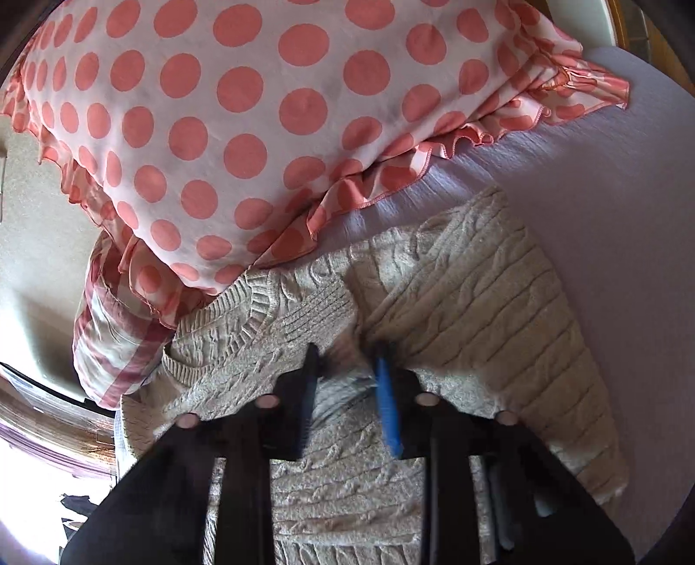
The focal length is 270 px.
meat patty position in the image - Not visible.
the sweater near (478, 313) to the surface at (480, 343) dist - 0.5 inches.
